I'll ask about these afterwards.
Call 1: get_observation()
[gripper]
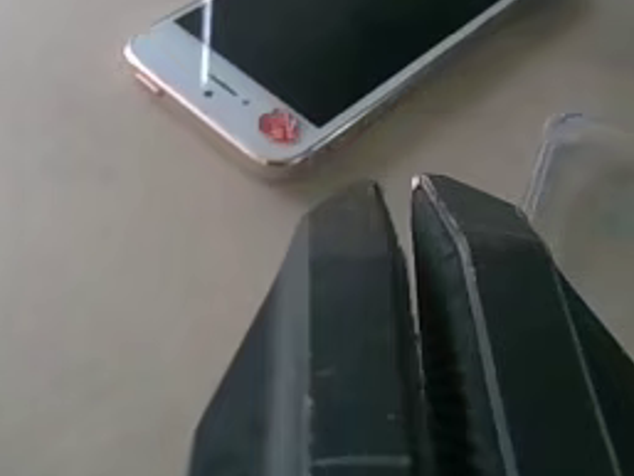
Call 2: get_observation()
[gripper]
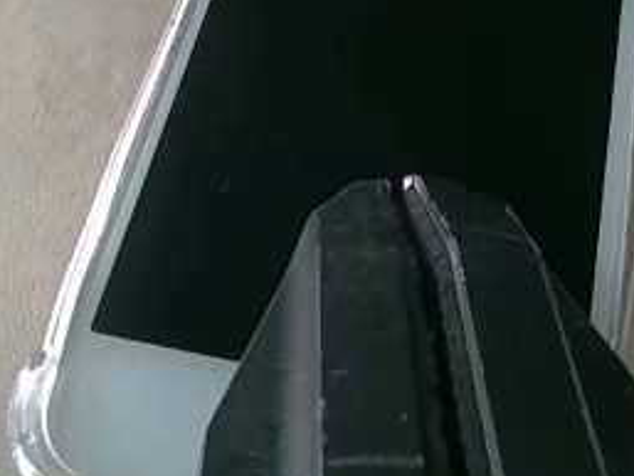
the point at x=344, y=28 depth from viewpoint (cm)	12.2
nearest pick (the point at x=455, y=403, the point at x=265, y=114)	point at x=455, y=403
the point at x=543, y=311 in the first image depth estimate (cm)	7.2
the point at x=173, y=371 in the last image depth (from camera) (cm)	10.1
